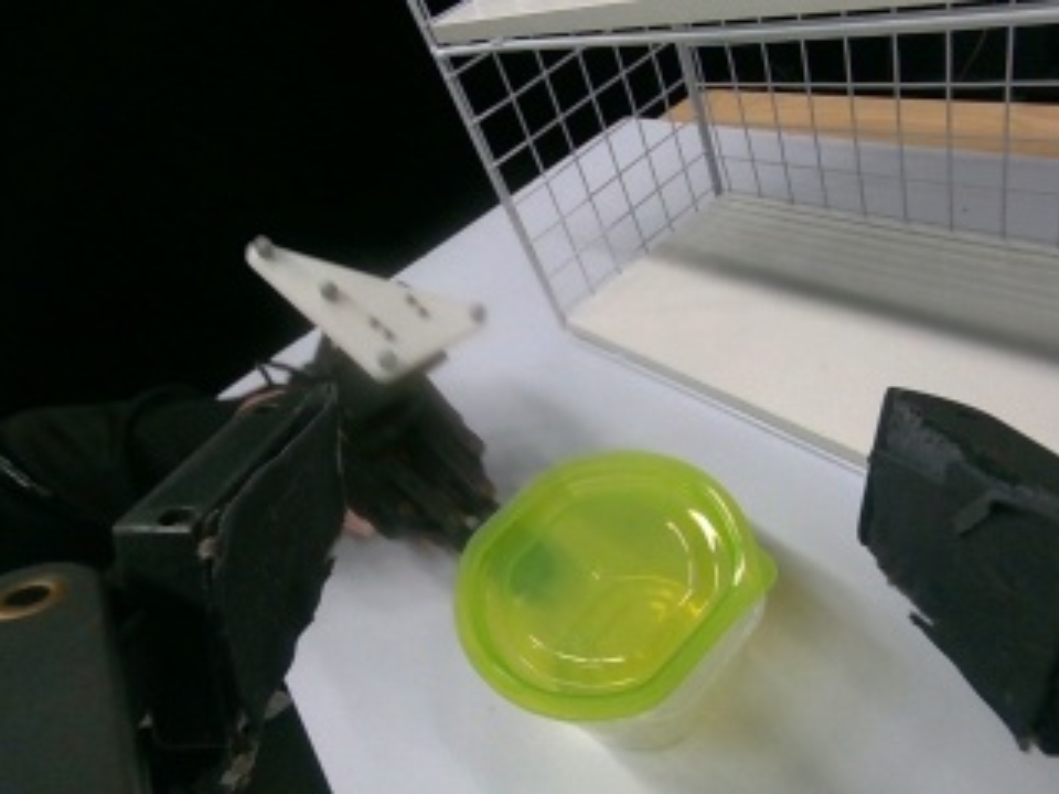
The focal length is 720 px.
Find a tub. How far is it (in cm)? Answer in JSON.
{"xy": [600, 580], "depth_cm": 26.3}
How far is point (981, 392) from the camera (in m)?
0.297
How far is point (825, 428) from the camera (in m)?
0.315
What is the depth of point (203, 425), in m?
0.352
